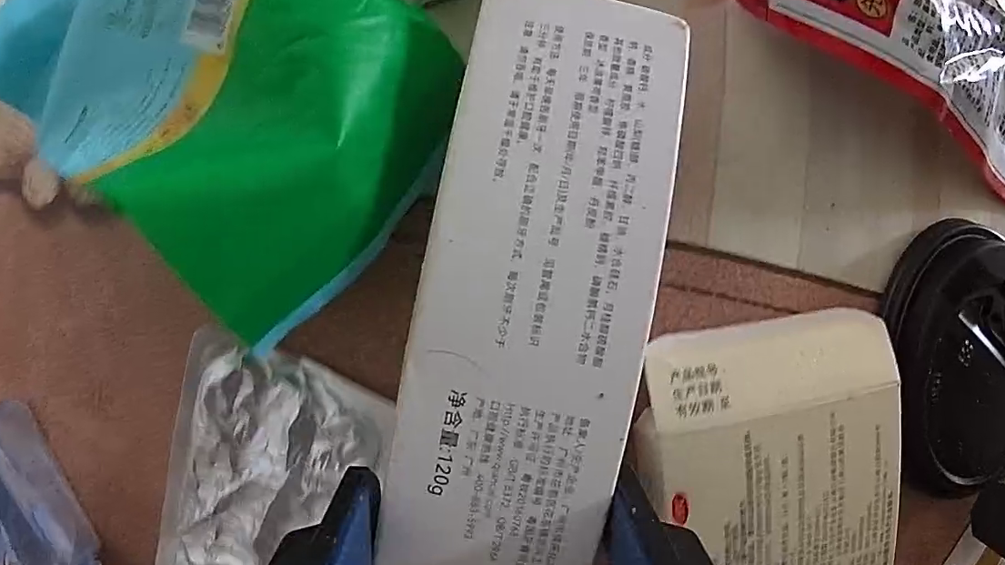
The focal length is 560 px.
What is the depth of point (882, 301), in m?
0.139
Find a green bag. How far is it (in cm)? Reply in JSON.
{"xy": [247, 98], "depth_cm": 11.6}
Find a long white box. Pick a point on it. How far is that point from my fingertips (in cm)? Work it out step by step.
Where the fingertips would meet: at (484, 477), depth ≈ 13.1 cm
Long white box: at (538, 280), depth ≈ 9.7 cm
Forward = object depth - fingertip depth = 9.7 - 13.1 = -3.4 cm
Right of the fingertips ≈ 1.0 cm
Down from the fingertips ≈ -4.4 cm
Total distance = √(forward² + right² + down²) = √((-3.4)² + 1.0² + (-4.4)²) = 5.6 cm
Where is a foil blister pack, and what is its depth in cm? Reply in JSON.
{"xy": [256, 462], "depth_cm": 15.8}
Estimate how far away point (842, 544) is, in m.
0.131
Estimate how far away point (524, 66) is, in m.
0.096
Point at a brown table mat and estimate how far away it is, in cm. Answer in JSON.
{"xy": [56, 298], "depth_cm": 16.5}
